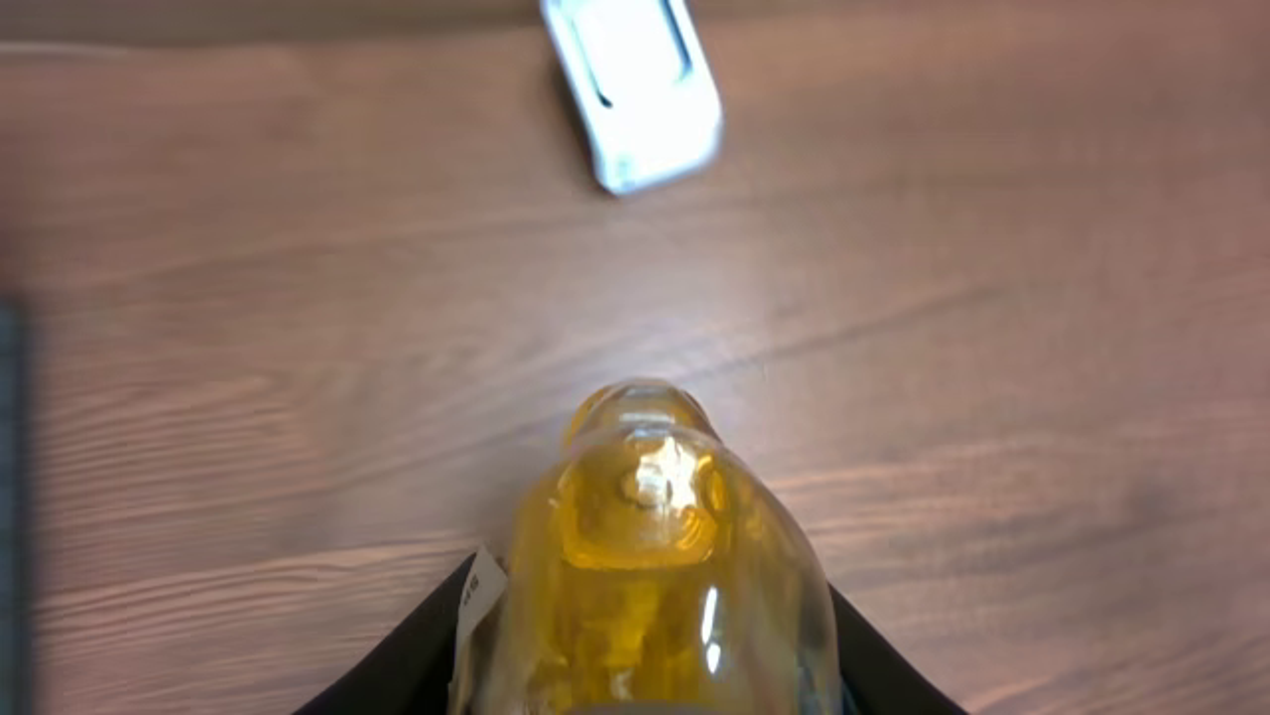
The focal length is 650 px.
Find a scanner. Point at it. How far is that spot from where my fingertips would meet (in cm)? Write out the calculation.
Where the fingertips would meet: pixel (630, 586), depth: about 9.5 cm
Scanner: pixel (635, 90), depth: about 42.4 cm
Ahead = object depth - fingertip depth = 42.4 - 9.5 = 32.9 cm
Right of the fingertips: about 0.0 cm
Down from the fingertips: about -21.0 cm
Distance = sqrt(ahead^2 + right^2 + down^2) = sqrt(32.9^2 + 0.0^2 + (-21.0)^2) = 39.0 cm
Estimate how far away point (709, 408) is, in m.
0.461
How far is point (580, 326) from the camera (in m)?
0.463
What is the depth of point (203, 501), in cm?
41.5
